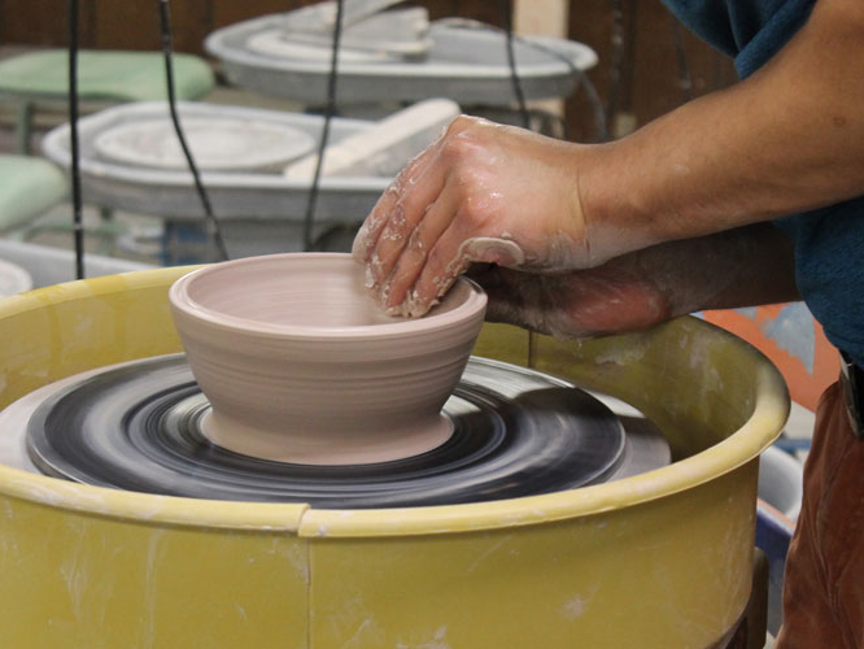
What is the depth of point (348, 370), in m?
1.148
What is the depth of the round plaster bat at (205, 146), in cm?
252.1
